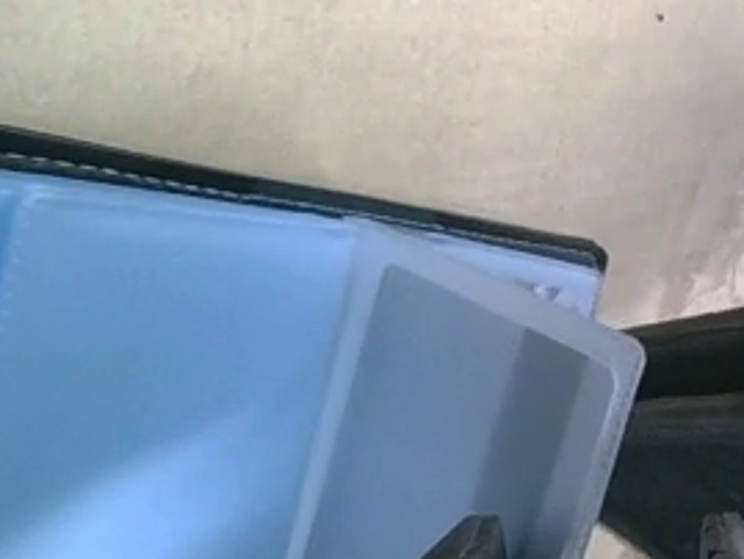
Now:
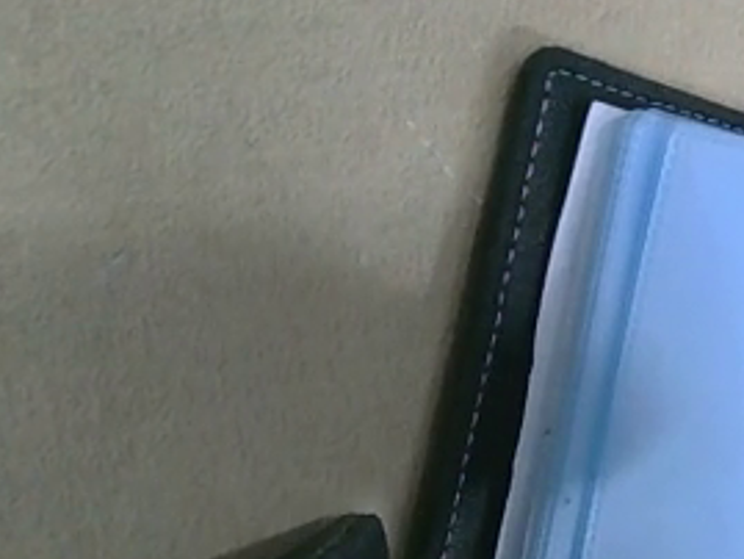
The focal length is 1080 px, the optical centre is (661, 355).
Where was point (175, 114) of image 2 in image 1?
out of view
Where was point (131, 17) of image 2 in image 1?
out of view
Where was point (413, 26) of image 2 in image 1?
out of view
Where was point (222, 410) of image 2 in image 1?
out of view
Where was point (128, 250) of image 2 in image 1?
out of view
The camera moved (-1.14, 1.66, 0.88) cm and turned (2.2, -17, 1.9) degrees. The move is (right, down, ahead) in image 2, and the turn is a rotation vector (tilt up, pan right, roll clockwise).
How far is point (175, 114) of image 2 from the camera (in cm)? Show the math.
Match in image 1: out of view, so can't triangulate
Depth by eye ≈ 12.0 cm
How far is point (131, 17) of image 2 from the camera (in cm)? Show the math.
Match in image 1: out of view, so can't triangulate
Depth by eye ≈ 11.4 cm
